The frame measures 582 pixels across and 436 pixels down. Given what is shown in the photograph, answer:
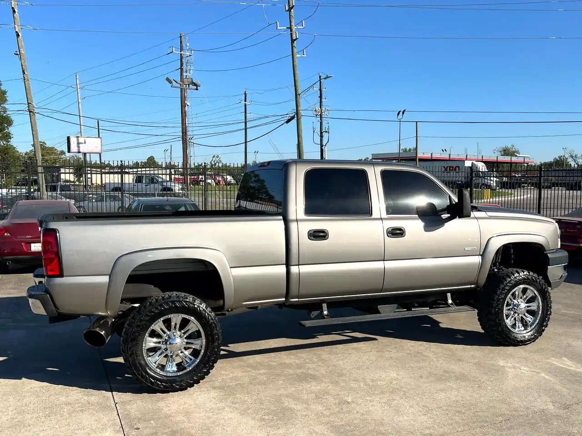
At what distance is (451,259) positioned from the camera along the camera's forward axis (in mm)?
5348

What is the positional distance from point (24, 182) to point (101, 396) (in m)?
20.3

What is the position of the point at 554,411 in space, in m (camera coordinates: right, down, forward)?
(2.05, 1.51, 4.00)

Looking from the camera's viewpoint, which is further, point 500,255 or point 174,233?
point 500,255

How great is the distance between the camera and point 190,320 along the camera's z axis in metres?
4.48

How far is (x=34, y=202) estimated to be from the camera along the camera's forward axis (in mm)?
10852

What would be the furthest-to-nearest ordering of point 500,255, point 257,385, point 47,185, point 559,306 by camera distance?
1. point 47,185
2. point 559,306
3. point 500,255
4. point 257,385

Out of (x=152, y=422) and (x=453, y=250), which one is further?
(x=453, y=250)

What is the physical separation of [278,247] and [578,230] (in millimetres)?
7776

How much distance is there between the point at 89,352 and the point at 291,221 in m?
2.64

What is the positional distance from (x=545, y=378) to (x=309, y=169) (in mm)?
2911

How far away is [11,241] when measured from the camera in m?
9.44

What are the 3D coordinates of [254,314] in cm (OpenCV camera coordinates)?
(-49, 132, 704)

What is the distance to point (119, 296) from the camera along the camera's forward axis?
4.27m

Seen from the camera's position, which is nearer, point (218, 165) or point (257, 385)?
point (257, 385)

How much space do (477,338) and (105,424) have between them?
13.5 ft

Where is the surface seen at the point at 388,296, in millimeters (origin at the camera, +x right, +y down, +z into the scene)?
(1013, 810, 5320)

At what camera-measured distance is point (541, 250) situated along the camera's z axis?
5.91m

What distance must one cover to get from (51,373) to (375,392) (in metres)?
3.02

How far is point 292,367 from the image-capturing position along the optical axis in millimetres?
5008

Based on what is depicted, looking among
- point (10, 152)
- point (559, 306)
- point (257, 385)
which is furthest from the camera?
point (10, 152)

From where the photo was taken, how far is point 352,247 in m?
4.93

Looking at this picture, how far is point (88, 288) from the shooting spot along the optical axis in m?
4.16
